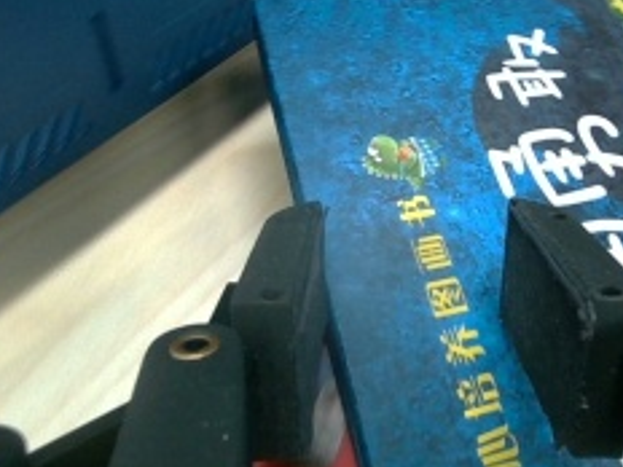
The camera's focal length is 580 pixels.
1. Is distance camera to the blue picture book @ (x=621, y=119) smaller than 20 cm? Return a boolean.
true
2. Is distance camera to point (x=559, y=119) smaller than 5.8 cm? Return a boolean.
false
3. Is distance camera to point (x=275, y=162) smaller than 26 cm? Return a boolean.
true
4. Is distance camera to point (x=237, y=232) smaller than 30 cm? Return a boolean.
true
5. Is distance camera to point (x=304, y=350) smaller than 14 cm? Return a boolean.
true
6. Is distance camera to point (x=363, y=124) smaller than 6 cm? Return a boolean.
false
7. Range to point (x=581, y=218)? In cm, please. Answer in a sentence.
Its depth is about 11.0 cm.
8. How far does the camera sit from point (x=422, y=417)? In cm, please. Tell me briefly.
Approximately 8.9 cm.
